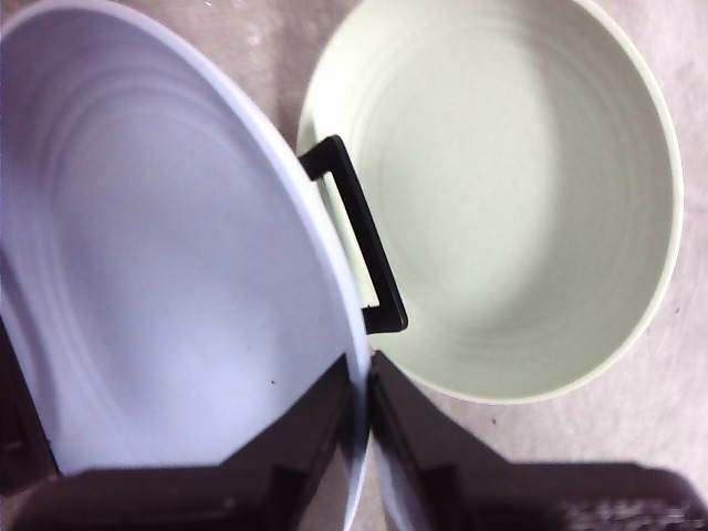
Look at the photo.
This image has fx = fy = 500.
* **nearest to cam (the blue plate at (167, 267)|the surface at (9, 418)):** The blue plate at (167, 267).
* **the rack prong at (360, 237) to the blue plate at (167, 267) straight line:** 11.3cm.
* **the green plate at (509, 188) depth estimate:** 23.9cm.
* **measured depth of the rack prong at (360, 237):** 26.3cm.
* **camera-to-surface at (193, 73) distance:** 13.6cm.
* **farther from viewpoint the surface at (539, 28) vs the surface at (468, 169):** The surface at (468, 169).
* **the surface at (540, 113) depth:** 22.1cm.
